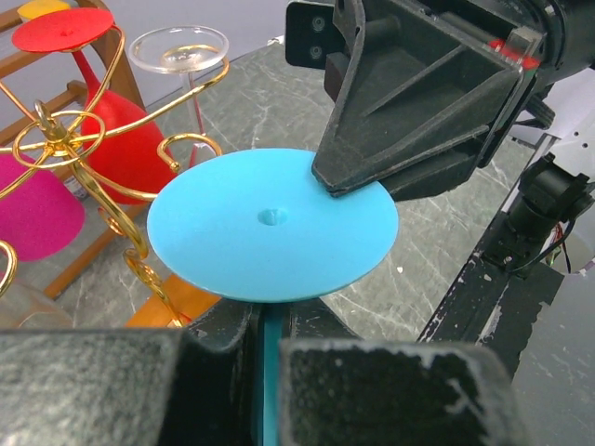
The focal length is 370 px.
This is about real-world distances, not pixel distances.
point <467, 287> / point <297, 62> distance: 430 mm
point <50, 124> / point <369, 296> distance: 427 mm
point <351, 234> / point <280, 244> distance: 20 mm
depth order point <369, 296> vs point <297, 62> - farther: point <369, 296>
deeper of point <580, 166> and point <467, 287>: point <467, 287>
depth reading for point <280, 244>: 100 mm
